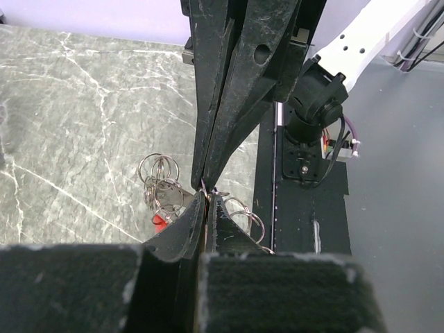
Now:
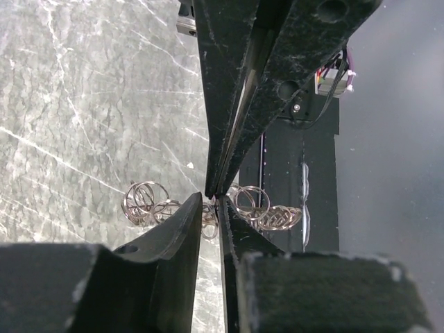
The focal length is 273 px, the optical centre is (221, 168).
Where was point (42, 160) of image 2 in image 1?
[74, 208]
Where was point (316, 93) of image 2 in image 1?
[323, 158]
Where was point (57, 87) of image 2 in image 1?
[98, 150]
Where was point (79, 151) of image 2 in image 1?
[106, 202]
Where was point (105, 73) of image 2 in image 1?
[138, 140]
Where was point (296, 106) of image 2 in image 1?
[304, 168]
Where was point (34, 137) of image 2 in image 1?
[71, 189]
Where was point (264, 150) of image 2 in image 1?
[275, 208]
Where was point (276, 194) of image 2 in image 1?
[287, 249]
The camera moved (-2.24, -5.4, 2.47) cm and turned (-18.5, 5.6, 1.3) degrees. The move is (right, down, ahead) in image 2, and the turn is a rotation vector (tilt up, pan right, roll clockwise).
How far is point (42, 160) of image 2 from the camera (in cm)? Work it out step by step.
Same point in image 1: (74, 208)
Lens distortion: small
With the camera's turn undone = (74, 208) rotated by (18.5, -5.6, -1.3) degrees = (37, 123)
Parallax in y = 123 - 160 = -37 px
Pixels from centre = 123 - 168 = -45 px
Depth = (focal length · move down - pixels from centre · move ahead) / parallax = (273 · (-5.4) - (-45) · 2.47) / (-37) = (-1474.2 - (-111.15)) / (-37) = -1363.05 / (-37) = 36.8 cm
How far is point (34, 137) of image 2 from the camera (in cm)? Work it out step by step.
Same point in image 1: (71, 189)
Lens distortion: small
With the camera's turn undone = (71, 189) rotated by (18.5, -5.6, -1.3) degrees = (29, 102)
Parallax in y = 102 - 137 = -35 px
Pixels from centre = 102 - 168 = -66 px
Depth = (focal length · move down - pixels from centre · move ahead) / parallax = (273 · (-5.4) - (-66) · 2.47) / (-35) = (-1474.2 - (-163.02)) / (-35) = -1311.18 / (-35) = 37.5 cm
